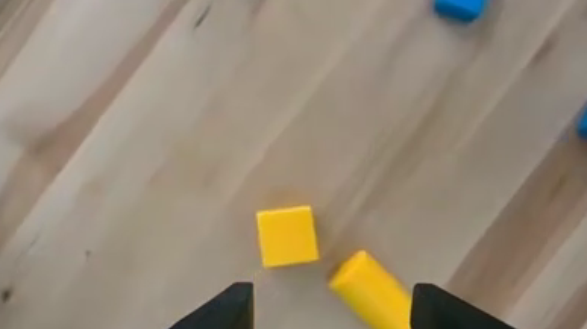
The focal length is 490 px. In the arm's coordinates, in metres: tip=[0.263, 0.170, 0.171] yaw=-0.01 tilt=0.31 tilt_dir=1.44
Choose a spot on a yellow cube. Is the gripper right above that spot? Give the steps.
Yellow cube: at (288, 234)
Where the gripper would land: (304, 247)
Error right in the image ≈ -0.008 m
Error up in the image ≈ 0.008 m
Image right, in the arm's axes = (cos(yaw), sin(yaw)) = (cos(-0.01), sin(-0.01)) = (1.000, -0.010)
Image up, in the arm's axes = (-sin(yaw), cos(yaw)) = (0.010, 1.000)
Move = error right · image right + error up · image up = -0.008 · (1.000, -0.010) + 0.008 · (0.010, 1.000) = (-0.008, 0.008) m
Goal = tip + move = (0.263, 0.170) + (-0.008, 0.008) = (0.255, 0.178) m
Distance to move = √((-0.008)² + 0.008²) = 0.011 m
Lined up (within 0.02 m)? 0.011 < 0.02, so yes
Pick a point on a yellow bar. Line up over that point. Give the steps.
Yellow bar: at (372, 297)
Where the gripper would land: (304, 247)
Error right in the image ≈ 0.038 m
Error up in the image ≈ -0.029 m
Image right, in the arm's axes = (cos(yaw), sin(yaw)) = (cos(-0.01), sin(-0.01)) = (1.000, -0.010)
Image up, in the arm's axes = (-sin(yaw), cos(yaw)) = (0.010, 1.000)
Move = error right · image right + error up · image up = 0.038 · (1.000, -0.010) + (-0.029) · (0.010, 1.000) = (0.038, -0.029) m
Goal = tip + move = (0.263, 0.170) + (0.038, -0.029) = (0.301, 0.141) m
Distance to move = √(0.038² + (-0.029)²) = 0.048 m
Already lined up (within 0.02 m)? 0.048 ≥ 0.02, so no
